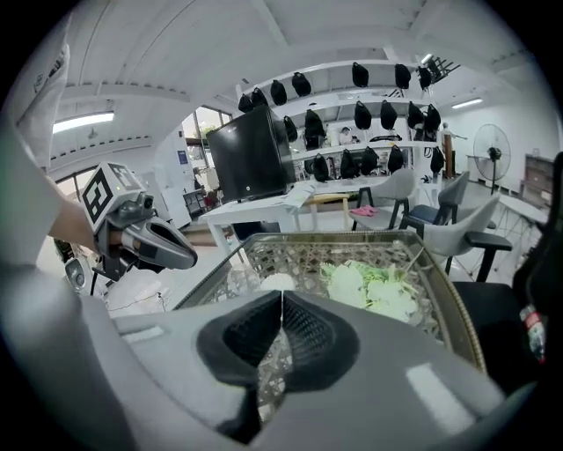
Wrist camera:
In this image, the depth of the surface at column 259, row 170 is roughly 0.680 metres.
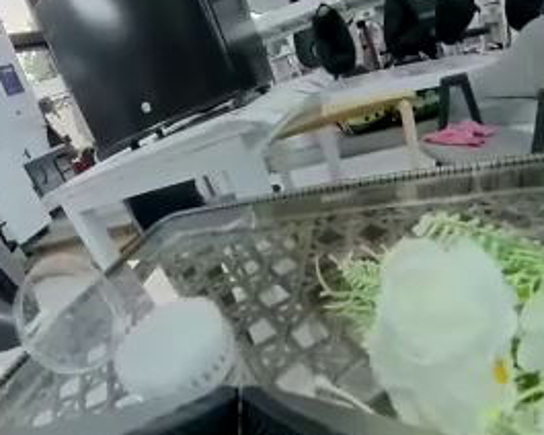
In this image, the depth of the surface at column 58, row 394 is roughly 0.216 metres.
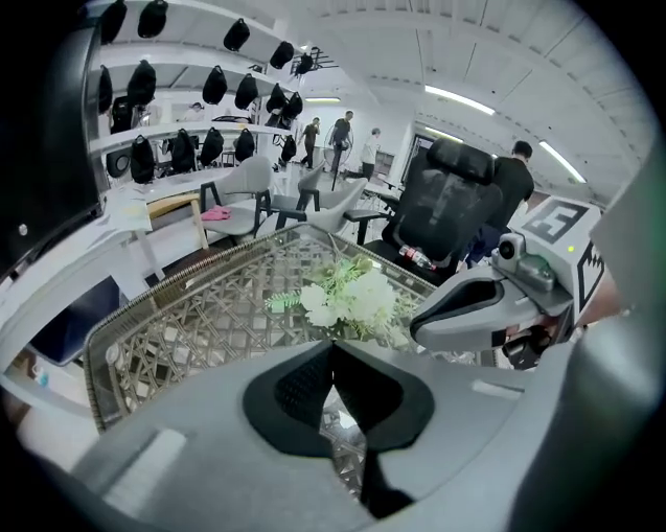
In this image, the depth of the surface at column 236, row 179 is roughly 0.989 metres.
